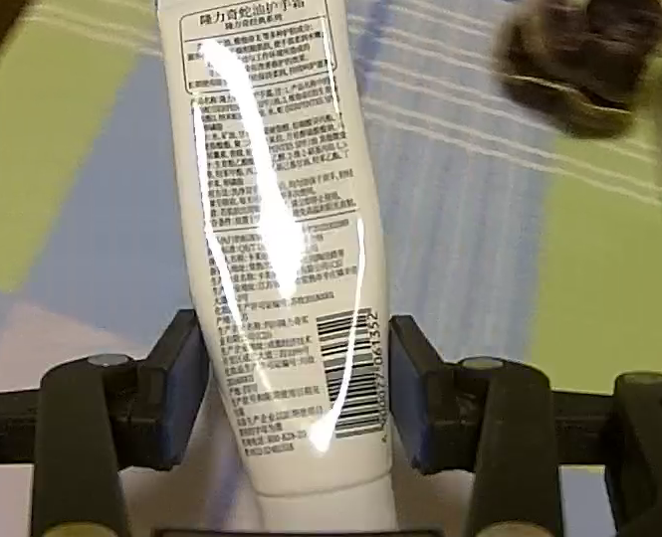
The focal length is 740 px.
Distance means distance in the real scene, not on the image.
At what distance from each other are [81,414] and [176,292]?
125mm

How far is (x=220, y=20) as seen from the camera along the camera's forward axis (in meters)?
0.157

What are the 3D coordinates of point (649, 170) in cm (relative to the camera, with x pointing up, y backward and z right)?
(3.2, -25.1, 11.6)

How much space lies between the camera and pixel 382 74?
0.831 feet

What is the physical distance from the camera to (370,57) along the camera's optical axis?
0.838 ft

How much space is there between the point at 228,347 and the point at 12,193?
4.39 inches

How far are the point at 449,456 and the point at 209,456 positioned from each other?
0.104 m

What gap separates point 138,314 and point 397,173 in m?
0.093

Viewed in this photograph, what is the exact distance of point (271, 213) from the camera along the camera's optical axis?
15.1cm

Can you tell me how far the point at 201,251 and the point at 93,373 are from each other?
0.053 m

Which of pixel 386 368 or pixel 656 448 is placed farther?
pixel 386 368

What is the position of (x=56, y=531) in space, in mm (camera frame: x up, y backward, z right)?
(-26, -65, -26)

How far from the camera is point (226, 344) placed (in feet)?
0.485

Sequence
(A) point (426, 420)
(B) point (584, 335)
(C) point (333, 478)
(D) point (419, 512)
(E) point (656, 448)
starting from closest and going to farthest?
1. (E) point (656, 448)
2. (A) point (426, 420)
3. (C) point (333, 478)
4. (D) point (419, 512)
5. (B) point (584, 335)

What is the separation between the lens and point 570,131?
25.3 cm

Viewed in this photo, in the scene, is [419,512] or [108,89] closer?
[419,512]

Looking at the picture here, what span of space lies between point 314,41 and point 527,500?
113 mm

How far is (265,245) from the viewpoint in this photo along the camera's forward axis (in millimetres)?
151

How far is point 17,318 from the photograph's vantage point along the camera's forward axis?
7.97 inches

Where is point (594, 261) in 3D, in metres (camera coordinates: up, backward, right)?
(0.001, -0.234, 0.086)

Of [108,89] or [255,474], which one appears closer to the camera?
[255,474]

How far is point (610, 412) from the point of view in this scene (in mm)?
99

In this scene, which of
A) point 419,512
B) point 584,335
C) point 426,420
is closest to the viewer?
point 426,420
